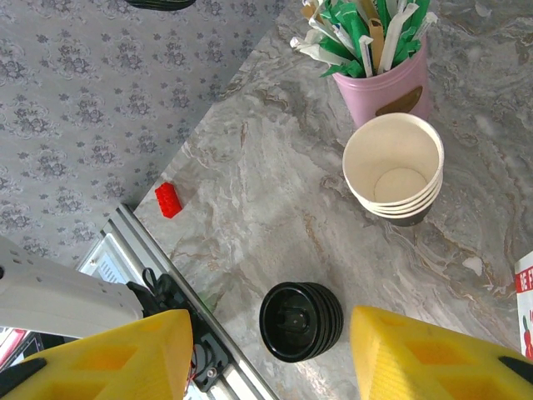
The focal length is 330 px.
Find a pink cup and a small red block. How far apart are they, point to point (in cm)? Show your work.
Pink cup: at (398, 91), depth ≈ 35.4 cm
Small red block: at (165, 193), depth ≈ 61.2 cm
Difference in the image plane ≈ 35.3 cm
Depth difference = 61.2 − 35.4 = 25.8 cm
Total distance = √(difference in the image plane² + depth difference²) = √(35.3² + 25.8²) = 43.7 cm
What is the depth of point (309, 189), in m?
0.501
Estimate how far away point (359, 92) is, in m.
0.359
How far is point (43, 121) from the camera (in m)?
0.514
